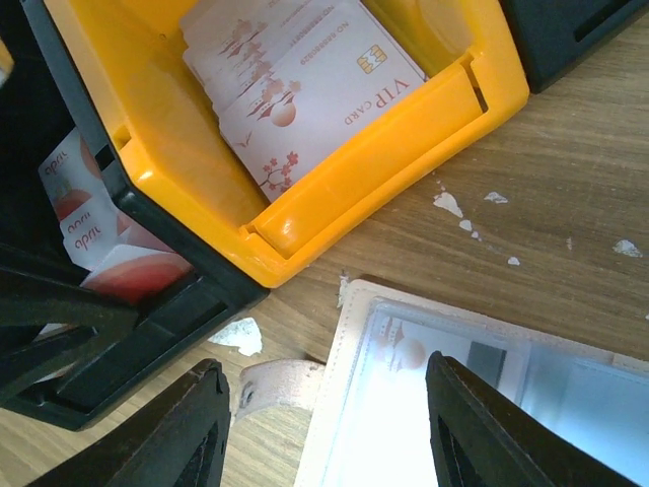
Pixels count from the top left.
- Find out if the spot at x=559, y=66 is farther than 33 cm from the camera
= Nope.
